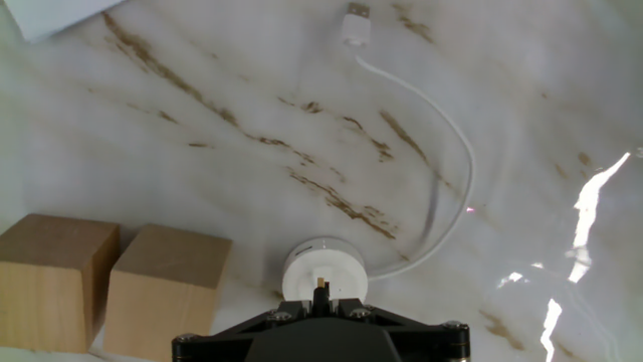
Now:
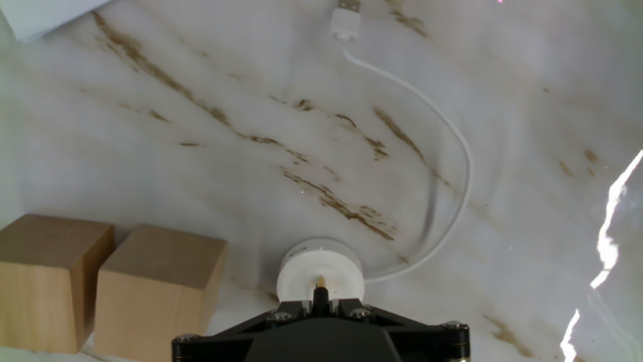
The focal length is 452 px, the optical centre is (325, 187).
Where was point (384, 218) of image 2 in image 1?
[386, 218]
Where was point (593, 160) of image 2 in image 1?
[585, 162]
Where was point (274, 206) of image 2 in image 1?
[280, 206]
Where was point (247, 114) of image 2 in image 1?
[256, 115]
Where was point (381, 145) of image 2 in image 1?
[386, 147]
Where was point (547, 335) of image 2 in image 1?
[536, 328]
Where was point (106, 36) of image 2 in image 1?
[116, 37]
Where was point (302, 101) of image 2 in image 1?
[311, 103]
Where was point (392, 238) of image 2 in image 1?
[394, 237]
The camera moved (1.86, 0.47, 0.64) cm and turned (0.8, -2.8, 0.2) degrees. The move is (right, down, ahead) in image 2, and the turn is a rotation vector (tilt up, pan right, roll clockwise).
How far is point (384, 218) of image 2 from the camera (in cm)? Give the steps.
In image 1: (386, 218)
Lens distortion: small
Without the rotation = (386, 218) rotated by (-0.8, 2.8, -0.2) degrees = (409, 224)
Shift in x = 409 - 384 = 25 px
Pixels from centre = 409 - 325 = 84 px
Depth = (focal length × move right - pixels from centre × move ahead) / shift = (452 × 1.86 - 84 × 0.64) / 25 = (840.72 - 53.76) / 25 = 786.96 / 25 = 31.5 cm
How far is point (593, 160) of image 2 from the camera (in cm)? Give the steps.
In image 1: (585, 162)
Lens distortion: small
Without the rotation = (585, 162) rotated by (-0.8, 2.8, -0.2) degrees = (615, 167)
Shift in x = 615 - 593 = 22 px
Pixels from centre = 615 - 325 = 290 px
Depth = (focal length × move right - pixels from centre × move ahead) / shift = (452 × 1.86 - 290 × 0.64) / 22 = (840.72 - 185.6) / 22 = 655.12 / 22 = 29.8 cm
